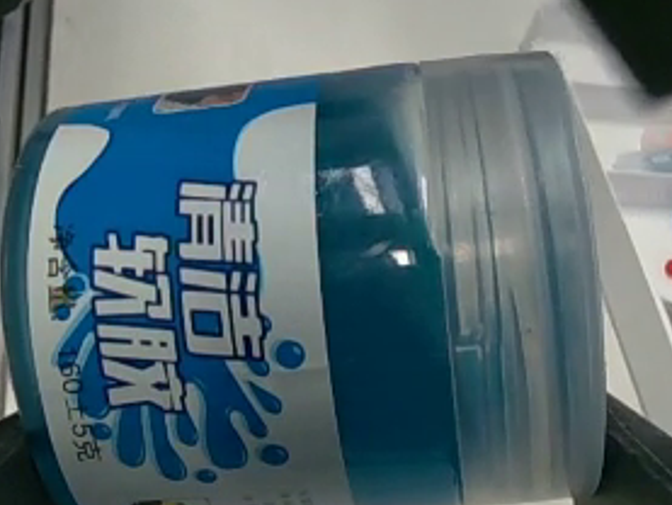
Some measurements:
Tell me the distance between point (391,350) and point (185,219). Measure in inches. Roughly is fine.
Just about 1in.
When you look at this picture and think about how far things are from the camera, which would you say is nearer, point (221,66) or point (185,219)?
It's point (185,219).
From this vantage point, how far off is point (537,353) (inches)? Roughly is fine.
4in or so.
